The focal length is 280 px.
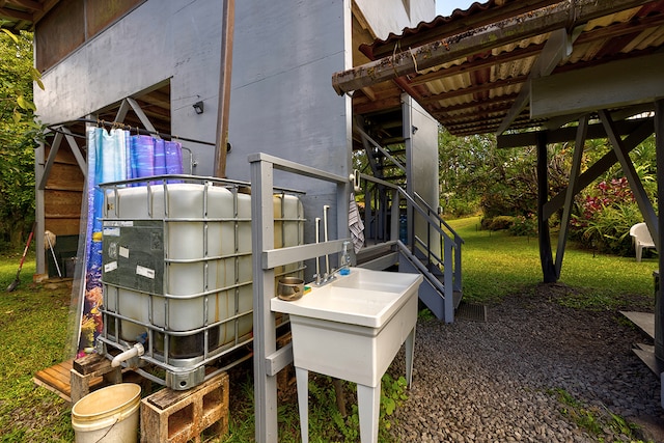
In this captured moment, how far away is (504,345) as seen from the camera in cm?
285

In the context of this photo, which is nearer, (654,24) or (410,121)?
(654,24)

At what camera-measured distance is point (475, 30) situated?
1763 millimetres

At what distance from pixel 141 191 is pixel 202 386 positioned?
4.26 feet

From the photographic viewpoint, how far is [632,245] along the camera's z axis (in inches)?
273

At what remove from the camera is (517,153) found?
9.66m

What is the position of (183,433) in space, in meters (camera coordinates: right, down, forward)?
(-0.81, 1.16, 1.53)

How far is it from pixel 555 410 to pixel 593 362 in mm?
970

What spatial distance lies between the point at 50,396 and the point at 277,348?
1825 millimetres

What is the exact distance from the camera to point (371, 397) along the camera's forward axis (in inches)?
54.7

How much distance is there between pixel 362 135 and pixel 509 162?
691cm

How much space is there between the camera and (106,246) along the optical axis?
2037mm

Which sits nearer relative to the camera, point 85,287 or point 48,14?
point 85,287

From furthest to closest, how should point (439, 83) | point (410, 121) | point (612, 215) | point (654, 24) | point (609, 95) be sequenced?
point (612, 215) → point (410, 121) → point (439, 83) → point (609, 95) → point (654, 24)

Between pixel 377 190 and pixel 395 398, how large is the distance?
140 inches

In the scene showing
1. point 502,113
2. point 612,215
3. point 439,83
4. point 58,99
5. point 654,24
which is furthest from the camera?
point 612,215

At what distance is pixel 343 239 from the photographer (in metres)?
2.57

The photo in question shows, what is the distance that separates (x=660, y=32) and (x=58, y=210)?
950 cm

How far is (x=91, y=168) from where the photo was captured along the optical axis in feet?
8.50

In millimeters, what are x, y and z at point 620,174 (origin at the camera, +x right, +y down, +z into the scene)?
(8885, -1436, 8625)

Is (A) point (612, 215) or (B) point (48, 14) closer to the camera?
(B) point (48, 14)

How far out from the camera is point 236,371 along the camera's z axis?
2.43m

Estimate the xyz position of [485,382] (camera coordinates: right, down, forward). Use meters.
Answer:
(1.23, 1.29, 2.25)
